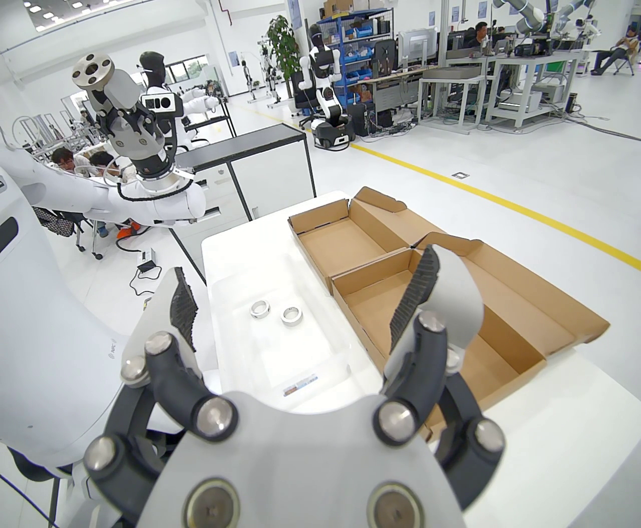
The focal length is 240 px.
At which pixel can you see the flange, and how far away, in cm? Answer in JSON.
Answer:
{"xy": [91, 72], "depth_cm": 28.3}

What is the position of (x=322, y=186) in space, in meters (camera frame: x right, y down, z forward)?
(0.151, -0.793, 2.812)

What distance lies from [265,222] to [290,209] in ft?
0.376

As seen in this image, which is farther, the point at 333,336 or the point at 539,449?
the point at 333,336

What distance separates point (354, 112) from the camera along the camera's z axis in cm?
366.5

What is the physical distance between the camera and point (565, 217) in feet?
5.461

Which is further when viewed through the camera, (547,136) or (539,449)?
(547,136)

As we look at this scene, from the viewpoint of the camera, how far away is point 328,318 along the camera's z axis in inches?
21.22

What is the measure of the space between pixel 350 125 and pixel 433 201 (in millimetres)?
2155

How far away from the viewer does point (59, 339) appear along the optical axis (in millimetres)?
312

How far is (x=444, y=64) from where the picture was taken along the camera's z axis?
147.44 inches

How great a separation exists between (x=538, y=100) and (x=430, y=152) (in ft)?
6.143

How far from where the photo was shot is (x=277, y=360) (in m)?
0.485

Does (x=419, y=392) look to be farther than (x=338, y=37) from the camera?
No

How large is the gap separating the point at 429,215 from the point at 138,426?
89.83 inches

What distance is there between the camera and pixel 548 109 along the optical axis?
3.058 metres

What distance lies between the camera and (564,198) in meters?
1.821

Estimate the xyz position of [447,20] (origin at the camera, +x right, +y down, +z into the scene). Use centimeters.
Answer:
(220.0, -368.1, 344.4)
